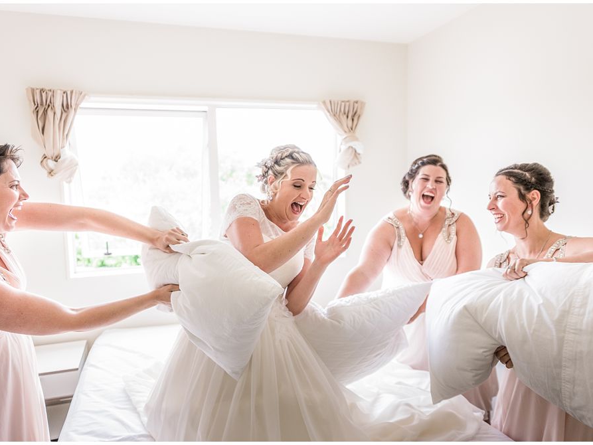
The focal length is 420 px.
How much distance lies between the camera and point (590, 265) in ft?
3.85

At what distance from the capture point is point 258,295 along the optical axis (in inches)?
44.4

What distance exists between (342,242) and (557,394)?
757mm

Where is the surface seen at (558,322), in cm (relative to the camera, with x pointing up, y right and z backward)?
(-27, 70, -112)

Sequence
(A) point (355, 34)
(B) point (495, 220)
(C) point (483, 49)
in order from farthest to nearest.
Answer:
(A) point (355, 34) > (C) point (483, 49) > (B) point (495, 220)

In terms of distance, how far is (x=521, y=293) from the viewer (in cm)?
123

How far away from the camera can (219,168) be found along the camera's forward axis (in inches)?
132

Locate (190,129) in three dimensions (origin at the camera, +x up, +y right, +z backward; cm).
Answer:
(74, -84, -332)

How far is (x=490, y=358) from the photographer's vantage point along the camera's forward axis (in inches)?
49.9

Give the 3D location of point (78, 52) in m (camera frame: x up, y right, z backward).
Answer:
(1.15, -1.48, -2.85)

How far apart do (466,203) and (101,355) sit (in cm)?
257

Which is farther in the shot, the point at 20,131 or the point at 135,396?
the point at 20,131

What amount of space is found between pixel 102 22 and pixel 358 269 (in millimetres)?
2419

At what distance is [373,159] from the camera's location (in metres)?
3.58

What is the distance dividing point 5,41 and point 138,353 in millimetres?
2175

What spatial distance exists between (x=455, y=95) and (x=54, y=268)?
3103 millimetres

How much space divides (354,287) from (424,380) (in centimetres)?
52

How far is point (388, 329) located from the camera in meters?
1.58

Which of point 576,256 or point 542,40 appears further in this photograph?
point 542,40

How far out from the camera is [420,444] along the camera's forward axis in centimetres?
133

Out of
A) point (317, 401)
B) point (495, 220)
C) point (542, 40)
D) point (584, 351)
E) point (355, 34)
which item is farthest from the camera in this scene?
point (355, 34)

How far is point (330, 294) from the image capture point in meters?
3.55

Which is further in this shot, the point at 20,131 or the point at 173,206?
the point at 173,206
